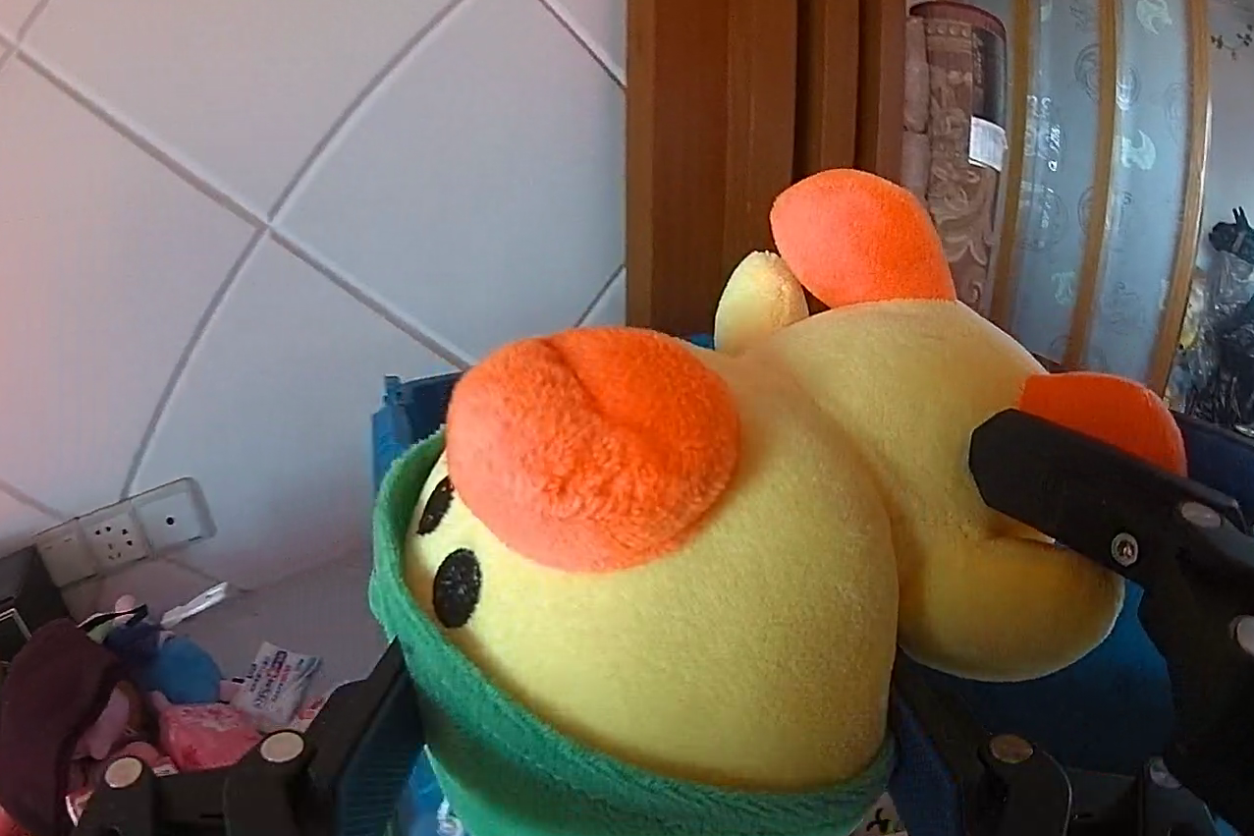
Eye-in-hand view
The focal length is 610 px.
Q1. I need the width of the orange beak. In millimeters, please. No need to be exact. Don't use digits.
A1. forty-three millimetres

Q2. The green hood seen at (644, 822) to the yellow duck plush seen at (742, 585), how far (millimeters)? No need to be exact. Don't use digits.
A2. thirty-eight millimetres

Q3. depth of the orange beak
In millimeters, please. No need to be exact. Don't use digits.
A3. seventy-eight millimetres

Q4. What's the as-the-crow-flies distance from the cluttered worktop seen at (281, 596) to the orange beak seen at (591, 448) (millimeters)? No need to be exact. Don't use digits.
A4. seven hundred nineteen millimetres

